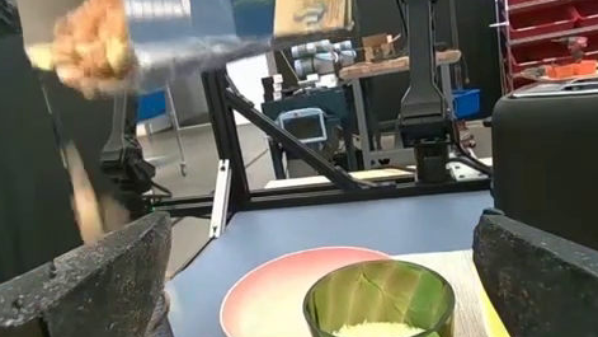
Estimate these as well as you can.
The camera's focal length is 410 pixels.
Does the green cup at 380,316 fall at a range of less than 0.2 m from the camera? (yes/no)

no

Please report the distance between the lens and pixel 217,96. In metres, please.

about 0.728 m

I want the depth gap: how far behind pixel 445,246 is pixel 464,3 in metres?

about 2.954 m

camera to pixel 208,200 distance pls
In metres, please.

about 0.836 m

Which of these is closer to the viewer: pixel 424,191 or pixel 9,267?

pixel 424,191

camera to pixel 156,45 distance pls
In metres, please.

about 0.153 m

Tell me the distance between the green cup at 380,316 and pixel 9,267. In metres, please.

about 2.594 m

